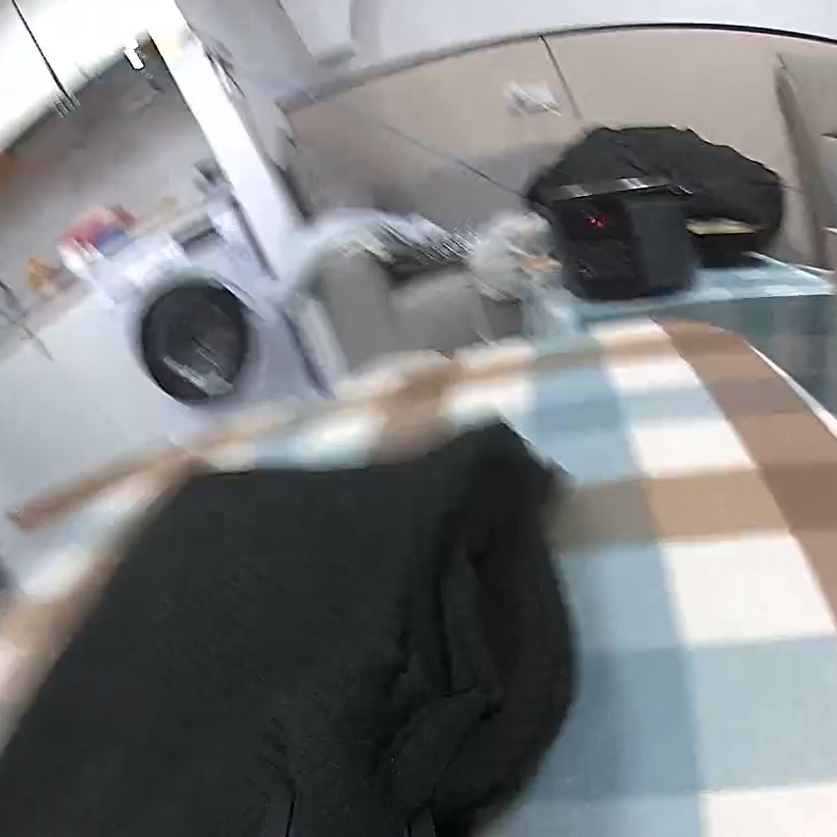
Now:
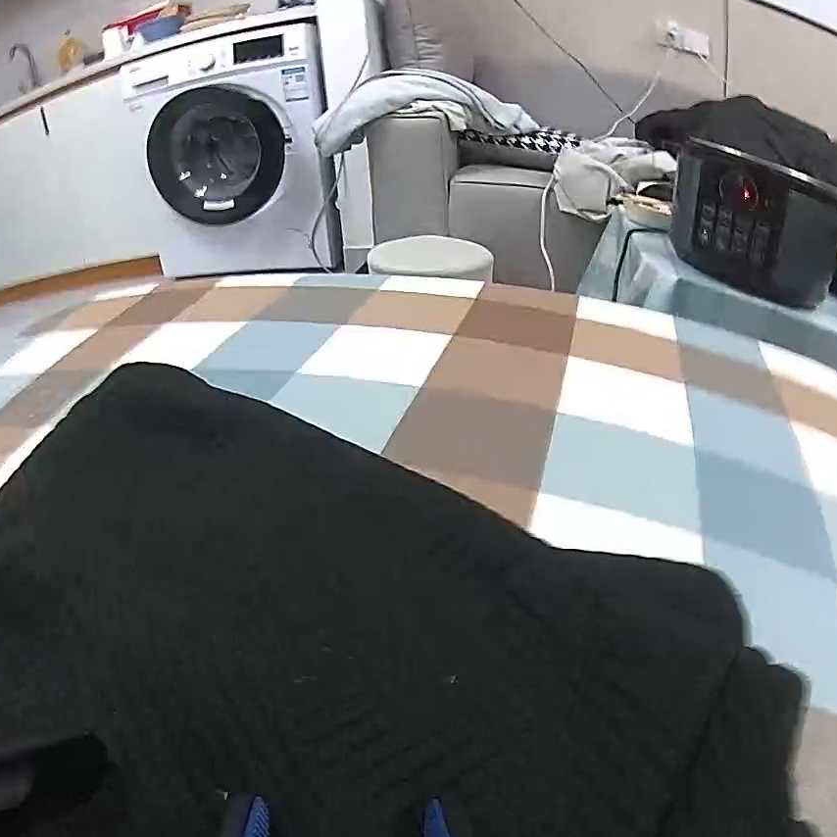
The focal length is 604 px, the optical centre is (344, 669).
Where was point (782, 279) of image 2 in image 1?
[657, 277]
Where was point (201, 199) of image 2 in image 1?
[203, 388]
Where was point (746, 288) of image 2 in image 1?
[632, 298]
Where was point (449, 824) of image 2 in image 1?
[377, 531]
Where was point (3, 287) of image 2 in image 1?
[42, 494]
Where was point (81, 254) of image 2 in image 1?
[104, 455]
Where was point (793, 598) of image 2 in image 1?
[596, 448]
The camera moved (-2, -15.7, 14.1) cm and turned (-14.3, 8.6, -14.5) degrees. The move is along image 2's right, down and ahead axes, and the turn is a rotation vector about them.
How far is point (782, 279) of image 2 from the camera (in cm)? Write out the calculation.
Same point in image 1: (657, 277)
Lens distortion: too large to triangulate
Depth by eye ≈ 56.0 cm
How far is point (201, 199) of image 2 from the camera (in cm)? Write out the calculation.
Same point in image 1: (203, 388)
Lens distortion: too large to triangulate
Depth by eye ≈ 158.1 cm
